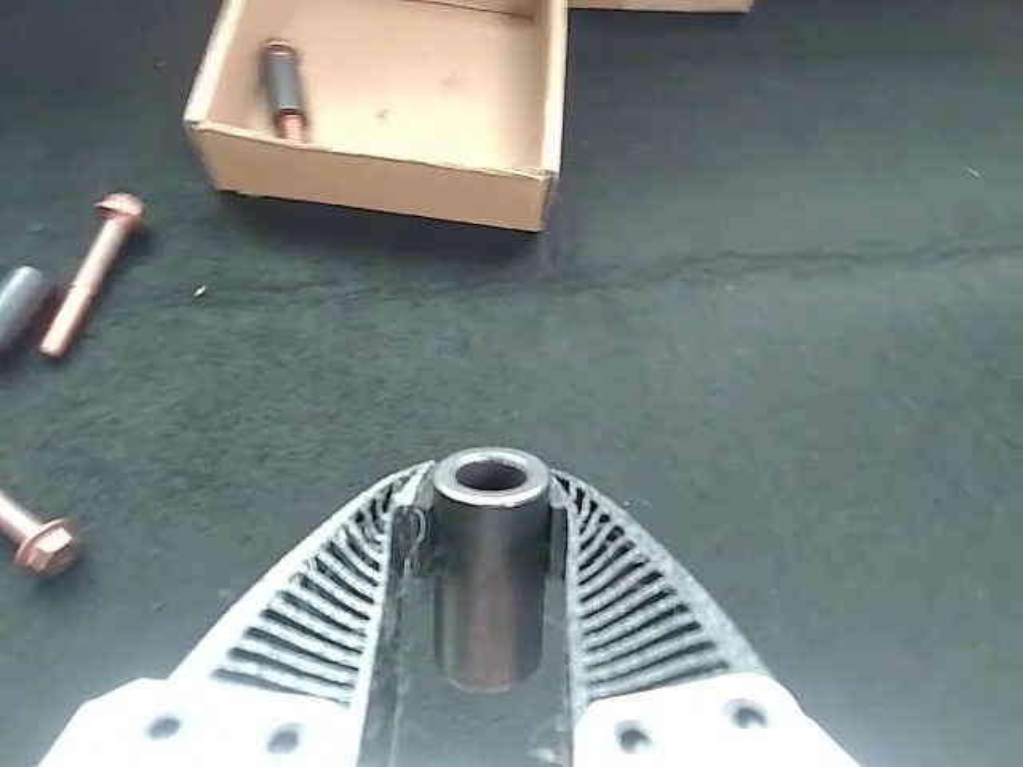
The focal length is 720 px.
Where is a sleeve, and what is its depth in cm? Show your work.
Pixel: (488, 568)
Endpoints: (475, 689), (496, 448)
Apparent size = sqrt((496 - 475)^2 + (689 - 448)^2) = 242 px
True size: about 4.2 cm
Depth = focal length * true size / apparent size = 720 * 4.2 / 242 = 12.5 cm
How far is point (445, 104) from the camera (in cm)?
39.1
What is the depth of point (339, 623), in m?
0.094
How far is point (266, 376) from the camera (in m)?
0.307
